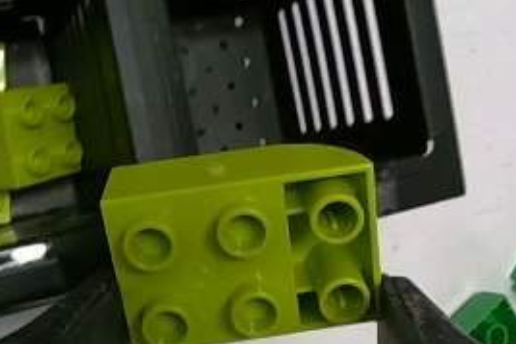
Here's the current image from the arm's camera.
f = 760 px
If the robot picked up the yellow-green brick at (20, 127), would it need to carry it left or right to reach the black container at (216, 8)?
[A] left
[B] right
[B] right
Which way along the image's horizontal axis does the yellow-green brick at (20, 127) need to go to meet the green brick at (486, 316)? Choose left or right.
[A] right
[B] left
[A] right
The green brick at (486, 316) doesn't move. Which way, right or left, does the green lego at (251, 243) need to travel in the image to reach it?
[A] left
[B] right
[B] right
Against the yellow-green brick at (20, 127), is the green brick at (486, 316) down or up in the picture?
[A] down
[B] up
[A] down
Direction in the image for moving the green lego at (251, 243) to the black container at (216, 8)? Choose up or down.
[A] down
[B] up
[B] up
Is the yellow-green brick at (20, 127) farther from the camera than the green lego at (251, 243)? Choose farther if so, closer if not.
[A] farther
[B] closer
[A] farther
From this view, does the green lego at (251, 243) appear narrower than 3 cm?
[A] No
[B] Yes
[A] No
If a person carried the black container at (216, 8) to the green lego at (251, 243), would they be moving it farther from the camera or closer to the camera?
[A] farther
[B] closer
[B] closer
